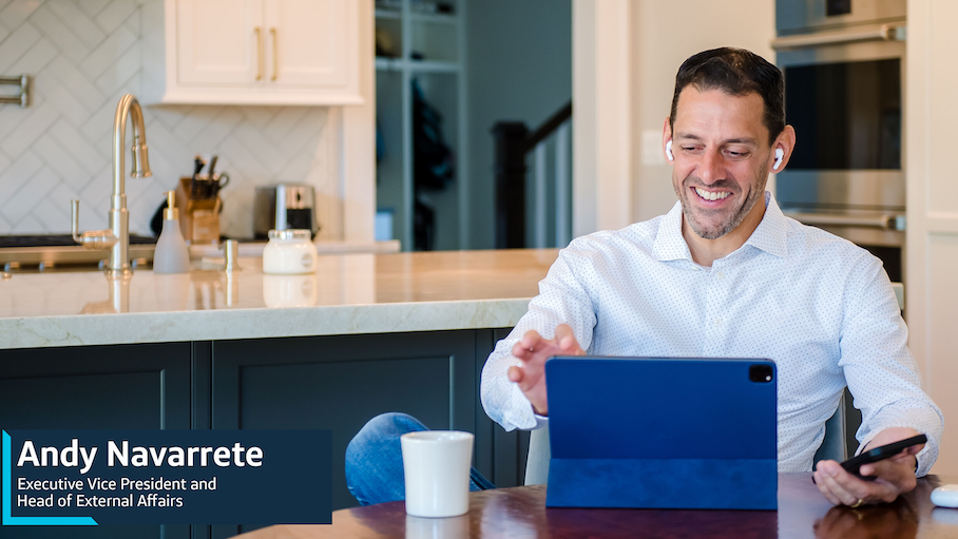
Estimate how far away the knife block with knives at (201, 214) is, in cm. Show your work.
Edge pixels: (190, 178), (190, 243)
Actual size ≈ 25.8 cm
Size in pixels = 243 - 178 = 65 px
Focal length ≈ 1030 px
Depth = focal length * actual size / size in pixels = 1030 * 25.8 / 65 = 408.8 cm
